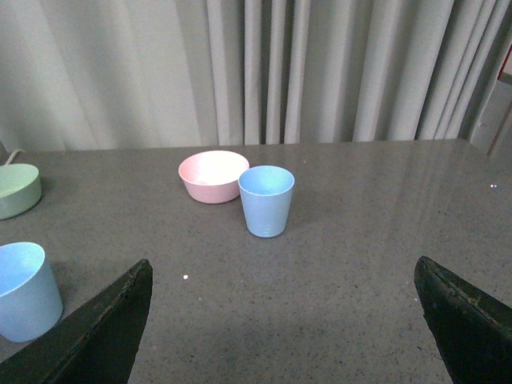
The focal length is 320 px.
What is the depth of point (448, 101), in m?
0.666
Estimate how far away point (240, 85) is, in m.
0.647
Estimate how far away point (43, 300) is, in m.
0.322
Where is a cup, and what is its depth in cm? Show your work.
Position in the image: (266, 186)
Endpoints: (266, 166), (266, 237)
Size in pixels = 237 - 166 = 71 px
True size ≈ 10.2 cm
Distance = focal length × true size / size in pixels = 320 × 10.2 / 71 = 46.0 cm
